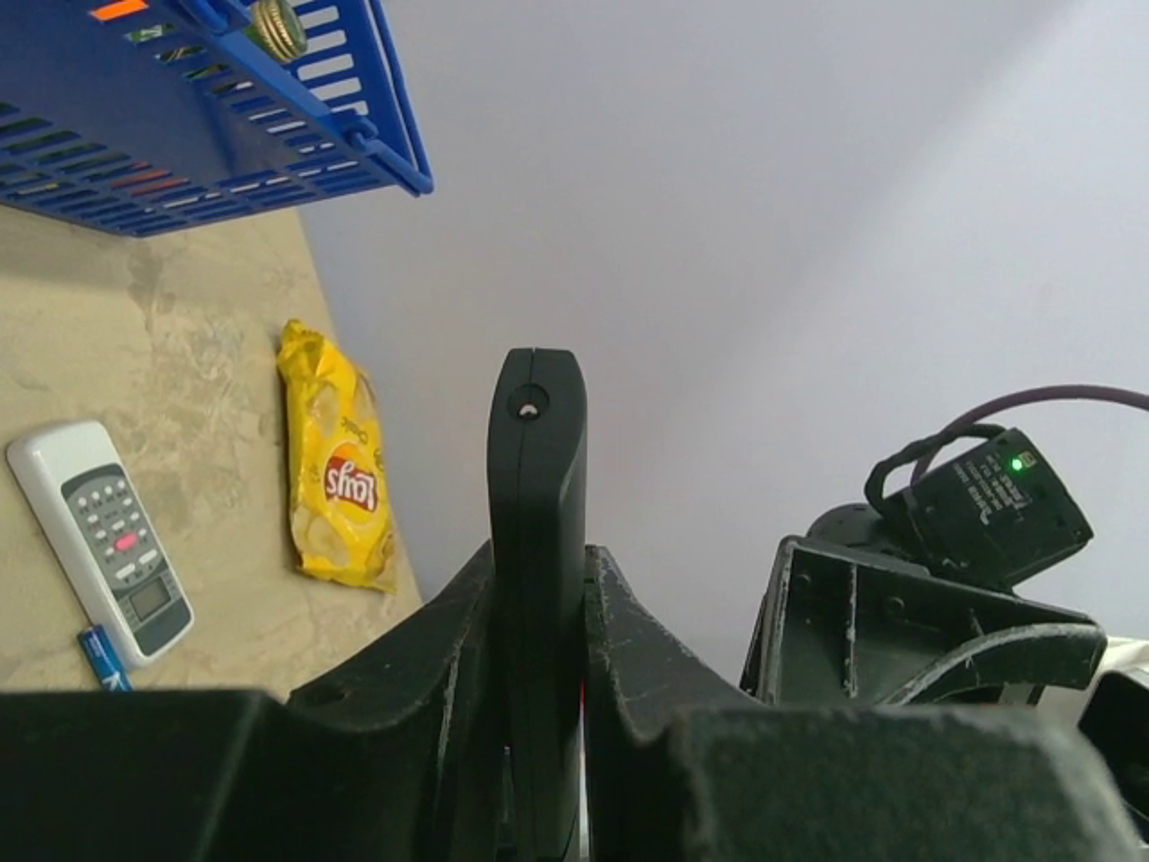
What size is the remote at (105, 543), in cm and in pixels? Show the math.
Physical size ≈ 13.1 cm
Endpoints: (48, 428), (160, 653)
Size in pixels = √((160 − 48)² + (653 − 428)²) = 251 px
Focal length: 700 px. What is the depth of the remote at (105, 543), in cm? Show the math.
Depth = focal length × physical size ÷ size in pixels = 700 × 13.1 ÷ 251 = 36.5 cm
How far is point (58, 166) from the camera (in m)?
0.340
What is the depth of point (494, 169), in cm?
78.3
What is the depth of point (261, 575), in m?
0.511
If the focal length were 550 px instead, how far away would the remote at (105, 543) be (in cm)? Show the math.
Depth = focal length × physical size ÷ size in pixels = 550 × 13.1 ÷ 251 = 28.7 cm
